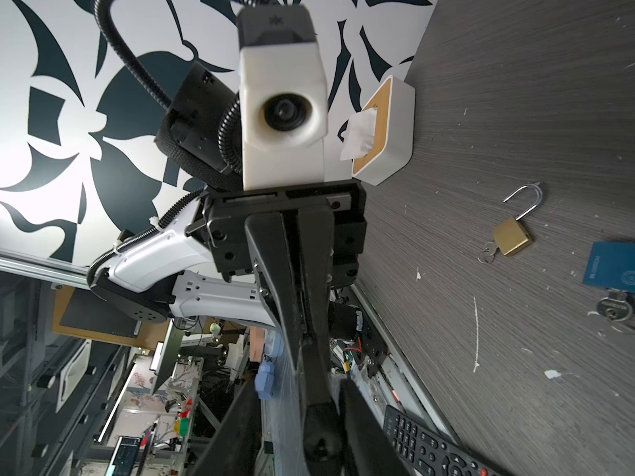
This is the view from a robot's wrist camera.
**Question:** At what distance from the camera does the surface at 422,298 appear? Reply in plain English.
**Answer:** The camera is 40.2 centimeters from the surface at 422,298.

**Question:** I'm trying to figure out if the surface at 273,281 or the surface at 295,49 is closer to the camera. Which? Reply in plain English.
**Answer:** I'd say the surface at 295,49.

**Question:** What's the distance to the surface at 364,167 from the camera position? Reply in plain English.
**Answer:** Looks like 55.4 centimeters.

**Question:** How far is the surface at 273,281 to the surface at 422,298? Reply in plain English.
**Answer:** The distance is about 33.1 centimeters.

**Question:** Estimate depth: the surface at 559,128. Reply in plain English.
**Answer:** 29.9 centimeters, roughly.

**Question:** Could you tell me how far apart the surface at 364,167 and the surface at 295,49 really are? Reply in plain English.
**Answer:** Straight line: 47.4 centimeters.

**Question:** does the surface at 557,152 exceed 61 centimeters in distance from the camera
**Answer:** no

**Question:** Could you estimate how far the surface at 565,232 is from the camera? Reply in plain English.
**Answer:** Roughly 26.8 centimeters.

